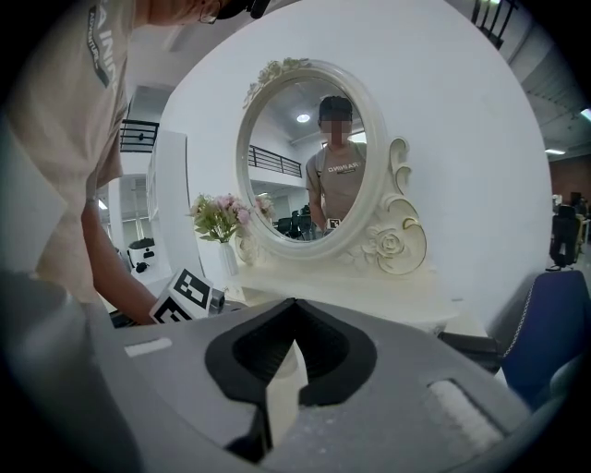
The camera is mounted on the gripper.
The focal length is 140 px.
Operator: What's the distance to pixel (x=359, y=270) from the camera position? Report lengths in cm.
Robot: 33.4 centimeters.
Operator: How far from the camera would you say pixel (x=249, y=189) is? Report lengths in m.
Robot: 0.522 meters.
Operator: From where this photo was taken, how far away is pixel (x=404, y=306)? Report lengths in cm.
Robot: 20.3 centimeters.
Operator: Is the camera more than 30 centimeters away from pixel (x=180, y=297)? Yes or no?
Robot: No.
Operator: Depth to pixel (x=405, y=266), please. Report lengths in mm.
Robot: 265 millimeters.
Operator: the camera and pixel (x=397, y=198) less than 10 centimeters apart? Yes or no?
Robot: No.
